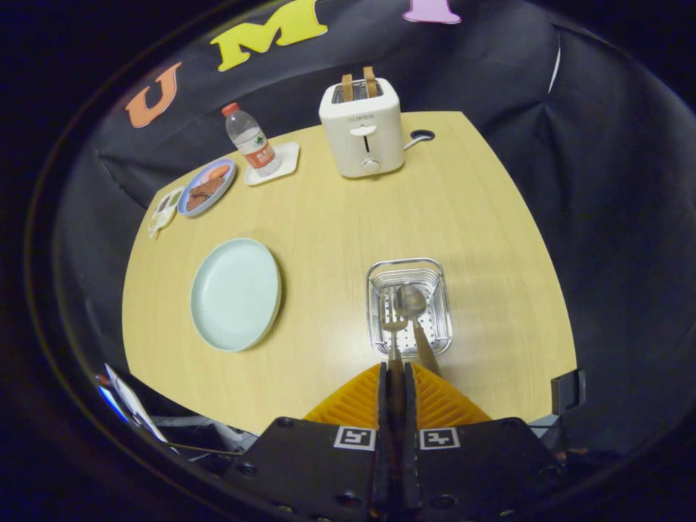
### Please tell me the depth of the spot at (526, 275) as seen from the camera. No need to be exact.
About 26 cm from the camera.

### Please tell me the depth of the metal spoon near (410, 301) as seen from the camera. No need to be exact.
About 27 cm from the camera.

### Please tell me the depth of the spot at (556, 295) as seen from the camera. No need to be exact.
About 23 cm from the camera.

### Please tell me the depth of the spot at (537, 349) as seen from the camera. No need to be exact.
About 20 cm from the camera.

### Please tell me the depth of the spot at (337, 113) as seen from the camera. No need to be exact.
About 27 cm from the camera.

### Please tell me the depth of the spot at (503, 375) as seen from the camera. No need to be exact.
About 21 cm from the camera.

